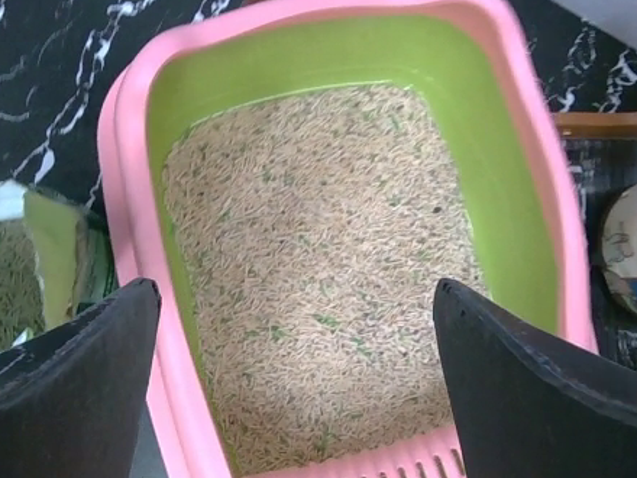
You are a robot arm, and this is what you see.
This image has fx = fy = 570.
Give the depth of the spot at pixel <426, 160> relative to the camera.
456 mm.
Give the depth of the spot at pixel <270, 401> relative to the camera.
417 mm.
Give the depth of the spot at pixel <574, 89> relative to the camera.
486 mm.
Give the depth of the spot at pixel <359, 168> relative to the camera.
445 mm.
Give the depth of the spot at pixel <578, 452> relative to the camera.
75 mm.
